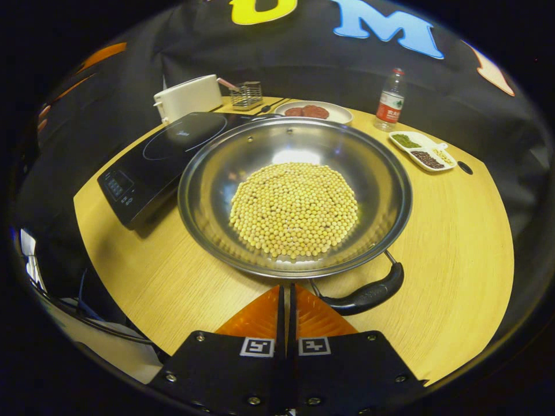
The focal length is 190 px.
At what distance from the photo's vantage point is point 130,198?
0.726 feet

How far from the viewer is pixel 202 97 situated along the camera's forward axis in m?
0.485

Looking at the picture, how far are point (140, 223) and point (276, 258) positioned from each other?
0.198 metres

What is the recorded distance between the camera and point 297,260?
191mm

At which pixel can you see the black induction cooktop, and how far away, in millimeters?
(156, 159), 284 millimeters

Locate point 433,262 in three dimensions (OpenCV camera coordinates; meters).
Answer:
(0.210, 0.083, 0.173)

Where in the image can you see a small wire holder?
[248, 94]

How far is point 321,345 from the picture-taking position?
5.9cm

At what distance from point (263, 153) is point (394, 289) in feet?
0.860

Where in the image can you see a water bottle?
(391,99)

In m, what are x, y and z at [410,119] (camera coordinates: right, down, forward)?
(0.425, -0.332, 0.417)

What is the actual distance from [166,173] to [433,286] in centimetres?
42.5

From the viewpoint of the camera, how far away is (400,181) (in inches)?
6.83

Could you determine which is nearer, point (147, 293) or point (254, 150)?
point (147, 293)

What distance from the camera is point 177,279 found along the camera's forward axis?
19.0cm

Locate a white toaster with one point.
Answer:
[188, 95]

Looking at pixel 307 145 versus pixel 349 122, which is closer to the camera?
pixel 307 145

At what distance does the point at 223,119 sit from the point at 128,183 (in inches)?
10.16

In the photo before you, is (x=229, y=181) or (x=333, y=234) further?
(x=229, y=181)

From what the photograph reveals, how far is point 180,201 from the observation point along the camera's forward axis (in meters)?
0.173

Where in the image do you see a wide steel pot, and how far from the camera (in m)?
(214,173), 0.236 m

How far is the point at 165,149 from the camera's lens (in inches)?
12.00
